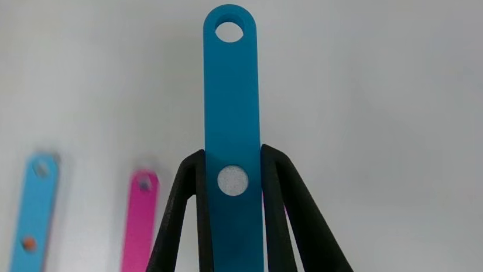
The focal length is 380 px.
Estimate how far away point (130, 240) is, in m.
0.261
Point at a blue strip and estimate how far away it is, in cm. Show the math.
Pixel: (40, 180)
Endpoints: (14, 242), (45, 247)
Size in the image = √((45 - 14)² + (247 - 242)²) = 31 px
Actual size ≈ 2.1 cm
Distance from the camera = focal length · actual size / size in the image = 380 · 2.1 / 31 = 25.7 cm
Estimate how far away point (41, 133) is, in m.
0.265
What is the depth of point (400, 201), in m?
0.307
